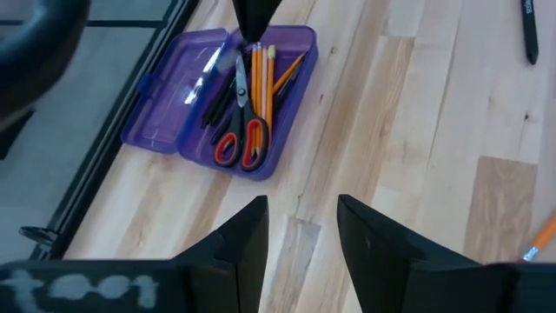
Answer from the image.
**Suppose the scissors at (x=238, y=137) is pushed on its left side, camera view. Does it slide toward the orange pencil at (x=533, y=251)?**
yes

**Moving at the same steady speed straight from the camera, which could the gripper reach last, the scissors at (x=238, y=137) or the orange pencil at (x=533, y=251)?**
the scissors

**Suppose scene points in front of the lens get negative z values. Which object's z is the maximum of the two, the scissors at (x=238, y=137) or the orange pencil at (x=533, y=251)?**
the orange pencil

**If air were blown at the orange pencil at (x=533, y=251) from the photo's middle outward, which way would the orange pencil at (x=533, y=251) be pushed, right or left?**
right

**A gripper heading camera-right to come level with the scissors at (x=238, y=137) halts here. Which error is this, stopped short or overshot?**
overshot

